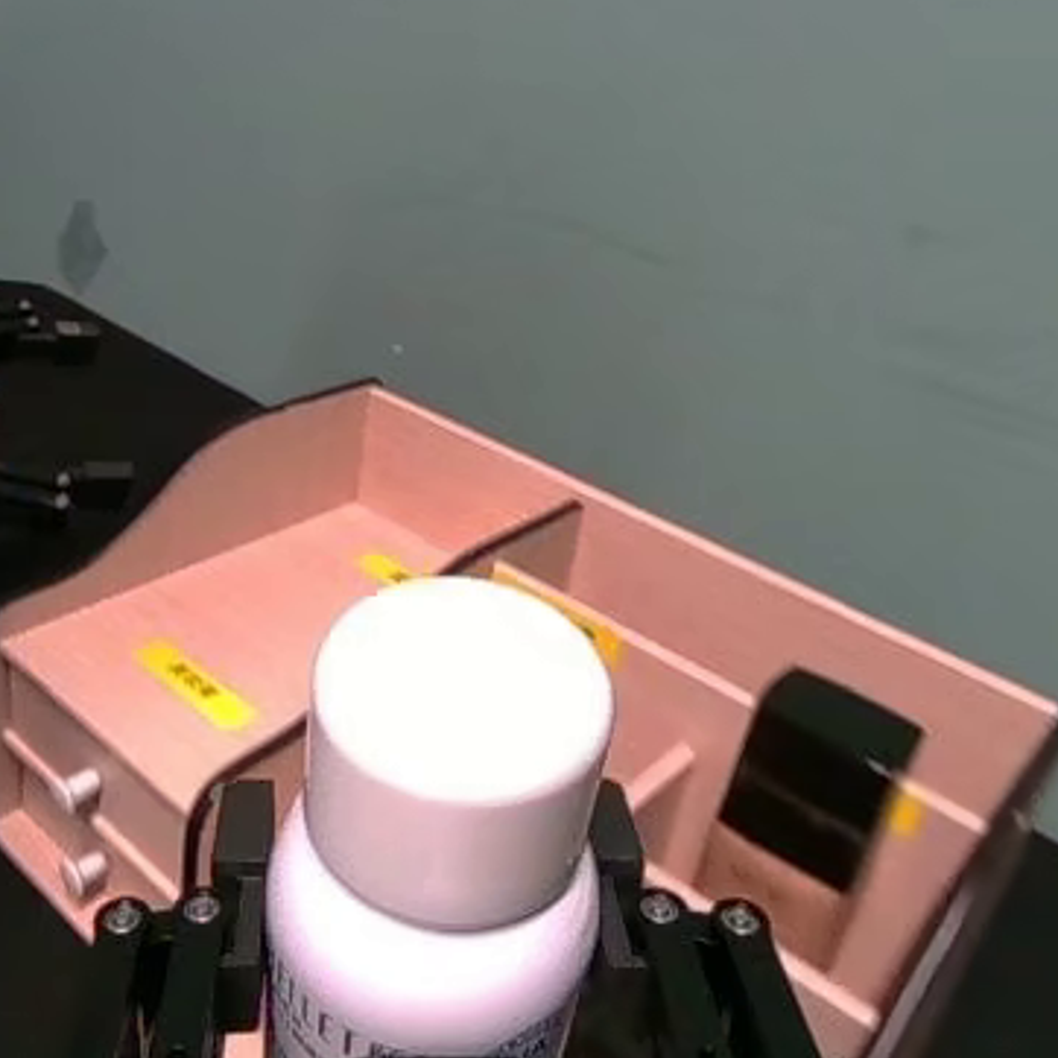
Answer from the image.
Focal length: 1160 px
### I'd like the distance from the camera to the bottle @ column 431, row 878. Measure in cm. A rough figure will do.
12

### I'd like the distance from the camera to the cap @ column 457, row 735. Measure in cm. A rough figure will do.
12

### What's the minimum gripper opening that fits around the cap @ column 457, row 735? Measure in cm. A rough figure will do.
3

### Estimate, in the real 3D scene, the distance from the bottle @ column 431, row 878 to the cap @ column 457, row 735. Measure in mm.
15

